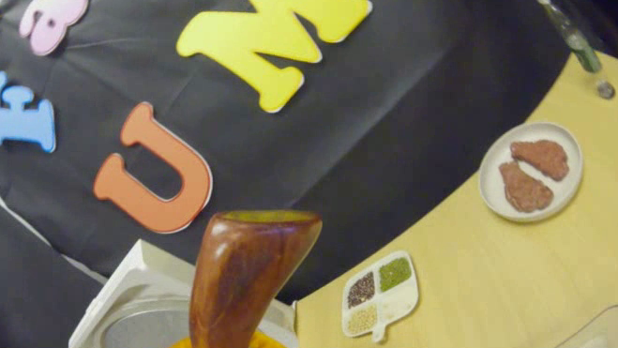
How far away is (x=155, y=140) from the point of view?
0.632m

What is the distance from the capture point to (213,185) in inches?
26.21

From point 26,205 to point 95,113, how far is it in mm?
453

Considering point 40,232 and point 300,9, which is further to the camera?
point 40,232

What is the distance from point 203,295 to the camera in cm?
7.4

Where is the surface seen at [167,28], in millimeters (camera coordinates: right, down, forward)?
(-289, -396, 563)

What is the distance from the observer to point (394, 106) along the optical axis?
61.3 cm

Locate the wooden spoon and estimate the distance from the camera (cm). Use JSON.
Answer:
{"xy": [244, 294], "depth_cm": 7.5}

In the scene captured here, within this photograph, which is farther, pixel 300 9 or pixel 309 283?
pixel 309 283

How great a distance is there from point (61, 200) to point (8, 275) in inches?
14.61

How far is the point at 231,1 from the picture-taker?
547mm

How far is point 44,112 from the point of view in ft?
1.878

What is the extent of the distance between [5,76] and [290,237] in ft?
3.491

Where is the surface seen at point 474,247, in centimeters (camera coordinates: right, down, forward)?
(29.7, 12.4, 44.7)

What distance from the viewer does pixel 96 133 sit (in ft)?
1.995

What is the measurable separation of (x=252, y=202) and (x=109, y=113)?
43.6 centimetres

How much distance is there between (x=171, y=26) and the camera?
56.2 centimetres
